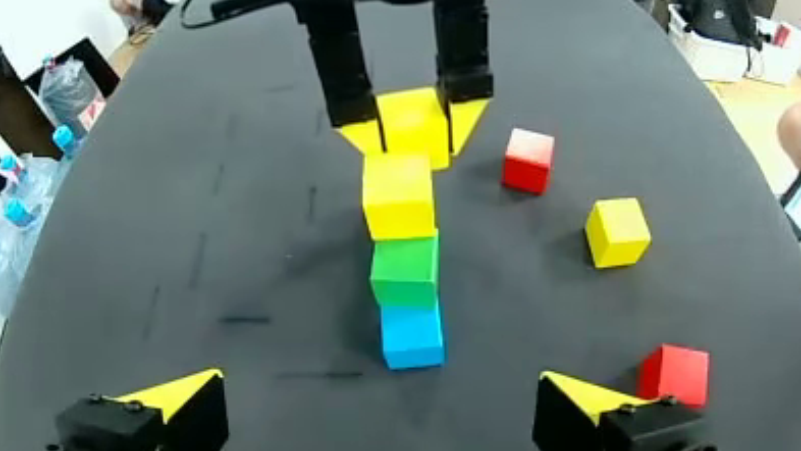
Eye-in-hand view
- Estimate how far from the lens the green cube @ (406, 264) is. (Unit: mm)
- ~195 millimeters
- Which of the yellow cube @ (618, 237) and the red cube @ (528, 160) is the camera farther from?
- the red cube
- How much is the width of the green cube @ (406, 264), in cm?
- ~3.0 centimeters
